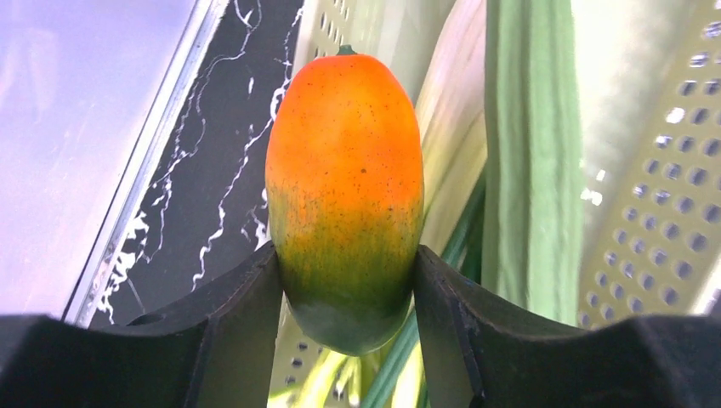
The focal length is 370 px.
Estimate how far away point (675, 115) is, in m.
0.20
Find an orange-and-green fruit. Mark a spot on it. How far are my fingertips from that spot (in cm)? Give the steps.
Where the fingertips would meet: pixel (348, 251), depth ≈ 14.9 cm
Orange-and-green fruit: pixel (344, 170), depth ≈ 10.7 cm
Forward = object depth - fingertip depth = 10.7 - 14.9 = -4.2 cm
Right of the fingertips ≈ 0.0 cm
Down from the fingertips ≈ -2.8 cm
Distance = sqrt(forward^2 + right^2 + down^2) = sqrt((-4.2)^2 + 0.0^2 + (-2.8)^2) = 5.0 cm
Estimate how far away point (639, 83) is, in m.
0.22
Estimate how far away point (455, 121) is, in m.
0.18
